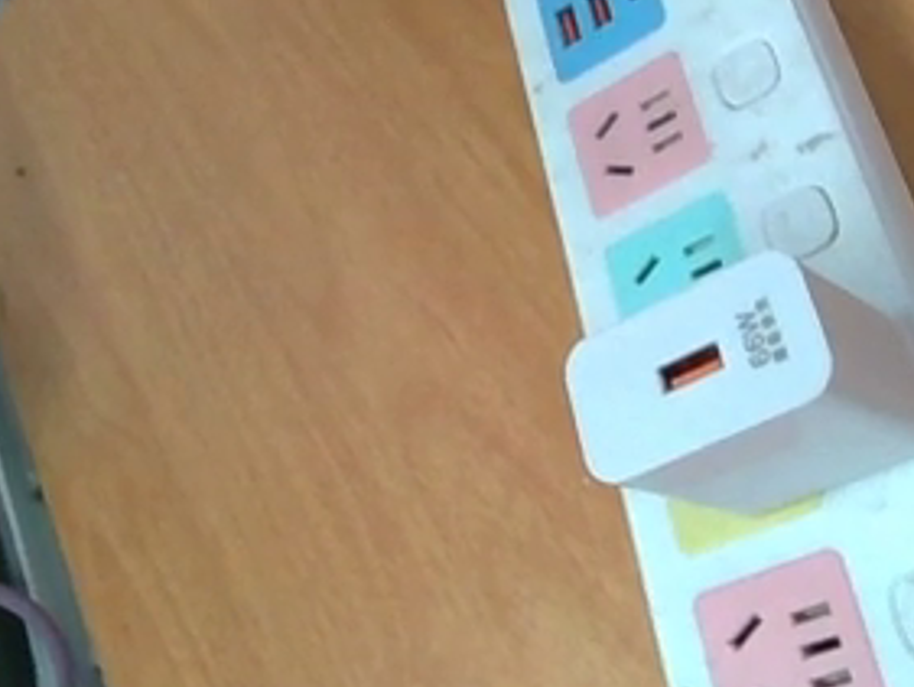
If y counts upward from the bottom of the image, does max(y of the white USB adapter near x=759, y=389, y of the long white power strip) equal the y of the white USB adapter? yes
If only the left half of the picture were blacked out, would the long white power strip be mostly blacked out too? no
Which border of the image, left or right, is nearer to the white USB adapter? right
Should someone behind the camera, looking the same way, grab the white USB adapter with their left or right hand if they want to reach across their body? left
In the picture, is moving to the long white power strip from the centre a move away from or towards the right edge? towards
